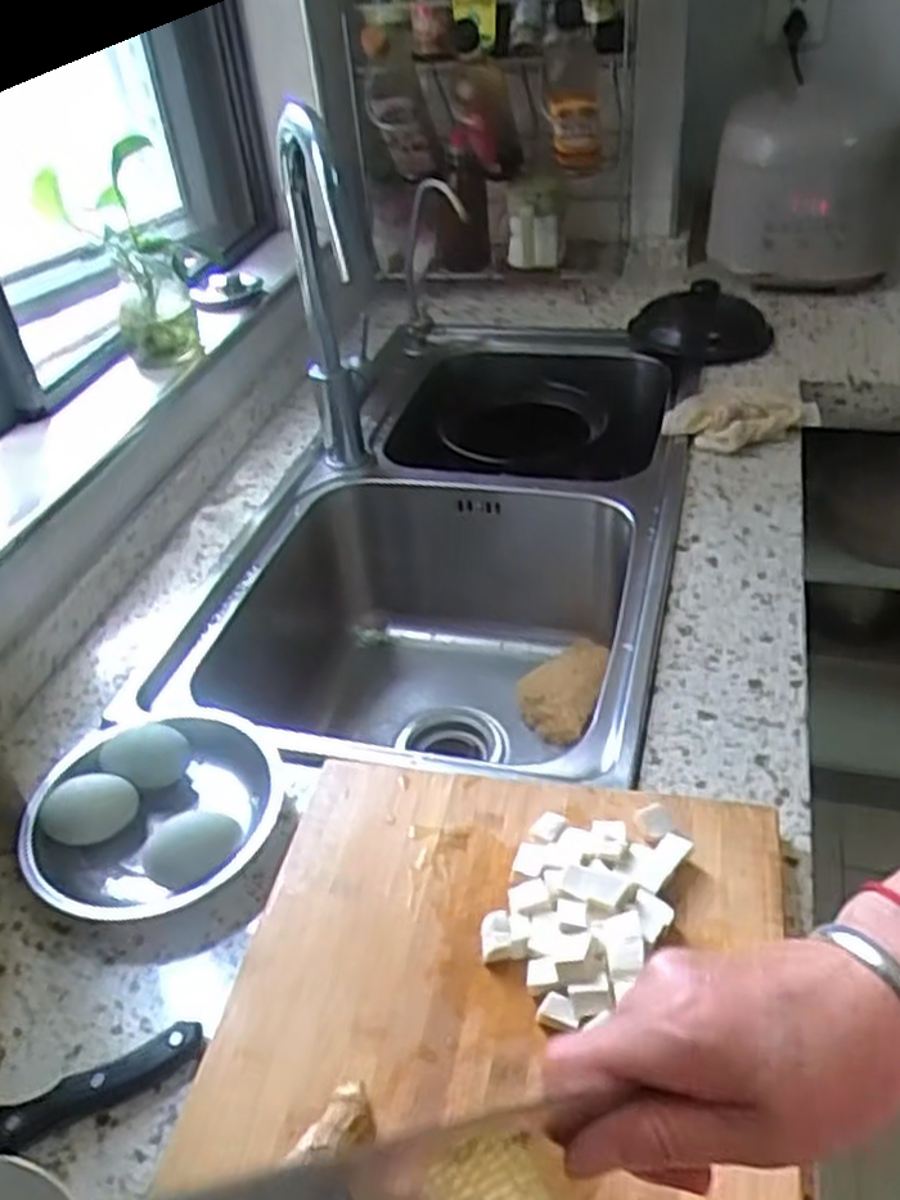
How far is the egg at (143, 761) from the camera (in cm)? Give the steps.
Edges: (98, 758), (189, 758)
Physical size: about 6.3 cm
Apparent size = 189 - 98 = 91 px
Focal length: about 950 px
Depth = focal length * physical size / apparent size = 950 * 6.3 / 91 = 65.8 cm
